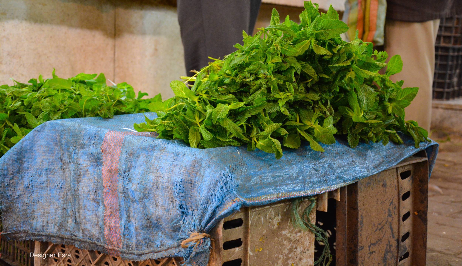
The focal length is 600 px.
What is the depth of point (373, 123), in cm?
131.2
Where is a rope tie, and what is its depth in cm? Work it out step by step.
Position in the image: (194, 239)
Endpoints: (181, 245), (209, 234)
Apparent span = √((209 - 181)² + (245 - 234)²) = 30 px
Actual span ≈ 5.5 cm
Distance = focal length · actual span / apparent span = 600 · 5.5 / 30 = 110.0 cm
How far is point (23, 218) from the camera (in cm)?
135.9
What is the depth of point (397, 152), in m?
1.389
